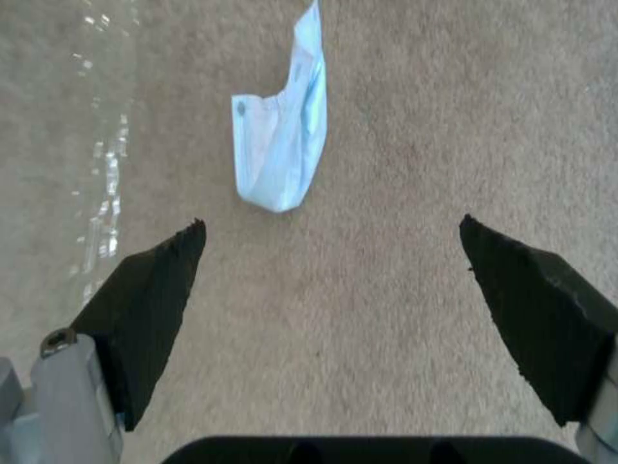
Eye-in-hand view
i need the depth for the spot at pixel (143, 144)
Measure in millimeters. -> 237 mm
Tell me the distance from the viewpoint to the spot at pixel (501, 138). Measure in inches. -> 11.7 in
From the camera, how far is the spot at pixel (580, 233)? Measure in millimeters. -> 307 mm
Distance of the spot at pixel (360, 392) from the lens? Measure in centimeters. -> 26.4 cm
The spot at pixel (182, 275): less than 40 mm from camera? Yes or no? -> No
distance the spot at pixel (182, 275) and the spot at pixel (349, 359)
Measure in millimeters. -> 188 mm
